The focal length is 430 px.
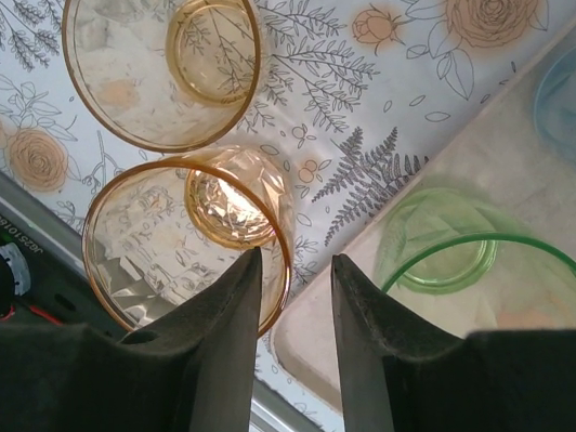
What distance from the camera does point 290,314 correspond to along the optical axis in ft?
0.885

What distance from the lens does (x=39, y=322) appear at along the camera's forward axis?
0.289m

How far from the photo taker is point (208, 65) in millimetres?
224

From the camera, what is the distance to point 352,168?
0.769ft

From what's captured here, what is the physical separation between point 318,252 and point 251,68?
111 millimetres

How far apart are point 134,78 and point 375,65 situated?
0.130 m

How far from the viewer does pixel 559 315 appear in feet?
0.538

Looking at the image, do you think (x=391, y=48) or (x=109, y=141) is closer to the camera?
(x=391, y=48)

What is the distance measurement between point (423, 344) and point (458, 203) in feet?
0.668

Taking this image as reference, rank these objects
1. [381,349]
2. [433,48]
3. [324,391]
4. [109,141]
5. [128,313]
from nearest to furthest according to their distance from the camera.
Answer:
[381,349] < [128,313] < [433,48] < [109,141] < [324,391]

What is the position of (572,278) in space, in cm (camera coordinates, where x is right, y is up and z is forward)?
(10.0, -2.2, 14.6)

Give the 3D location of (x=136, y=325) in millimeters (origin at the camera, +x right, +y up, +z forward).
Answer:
(-63, -46, 180)

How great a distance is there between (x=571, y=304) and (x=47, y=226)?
0.289 m

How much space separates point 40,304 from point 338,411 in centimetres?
21.2

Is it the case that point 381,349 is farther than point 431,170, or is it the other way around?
point 431,170

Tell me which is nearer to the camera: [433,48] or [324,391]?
[433,48]

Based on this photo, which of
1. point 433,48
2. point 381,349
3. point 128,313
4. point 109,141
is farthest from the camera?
point 109,141

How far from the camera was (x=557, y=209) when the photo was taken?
223 millimetres

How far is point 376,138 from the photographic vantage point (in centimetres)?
22.7

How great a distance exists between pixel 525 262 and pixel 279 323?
15.0cm

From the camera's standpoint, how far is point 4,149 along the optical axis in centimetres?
26.2

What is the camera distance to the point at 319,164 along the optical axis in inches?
9.30

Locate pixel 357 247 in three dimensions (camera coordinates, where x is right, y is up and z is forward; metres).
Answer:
(0.041, -0.018, 0.246)
